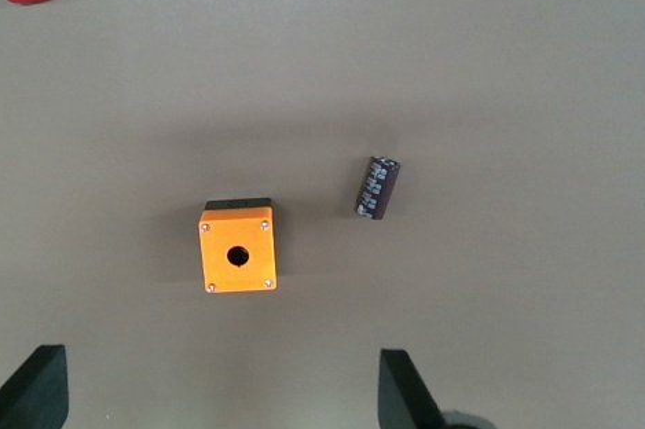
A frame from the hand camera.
1. my fingertips and the small black block: how far apart in cm? Format: JSON
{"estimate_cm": 40.6}
2. Follow the gripper's pointing line: does it get within 3 cm of the orange box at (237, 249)? Format: JSON
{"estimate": false}
3. The orange box: how far in front of the fingers, along the direction the hand points in cm? Format: JSON
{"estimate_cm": 37.1}
